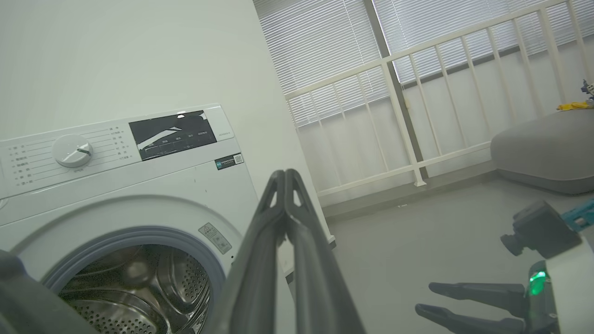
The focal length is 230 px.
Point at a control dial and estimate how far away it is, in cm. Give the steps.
Position in the image: (71, 150)
Edges: (72, 134), (72, 168)
Size in the image = 168 - 134 = 34 px
Real size: about 5.9 cm
Distance = focal length * real size / size in the image = 230 * 5.9 / 34 = 39.9 cm
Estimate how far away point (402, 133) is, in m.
1.80
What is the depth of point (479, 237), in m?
1.06
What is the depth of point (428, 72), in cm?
174.7
